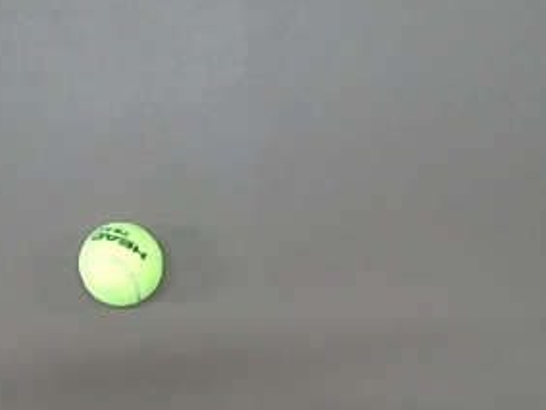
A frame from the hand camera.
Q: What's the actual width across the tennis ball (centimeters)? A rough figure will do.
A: Approx. 6 centimetres
